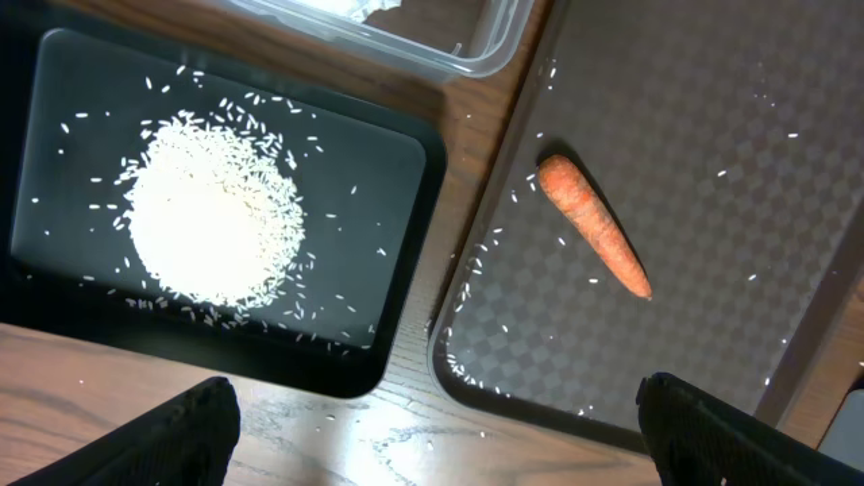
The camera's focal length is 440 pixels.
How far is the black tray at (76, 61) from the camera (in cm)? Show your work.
Actual span ≈ 19.7 cm
Edge pixels: (147, 352), (230, 61)
Apparent span = √((230 − 147)² + (352 − 61)²) = 303 px
Depth = focal length × actual span / apparent span = 440 × 19.7 / 303 = 28.6 cm
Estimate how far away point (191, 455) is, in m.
0.079
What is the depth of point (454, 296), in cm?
32.0
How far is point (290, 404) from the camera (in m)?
0.330
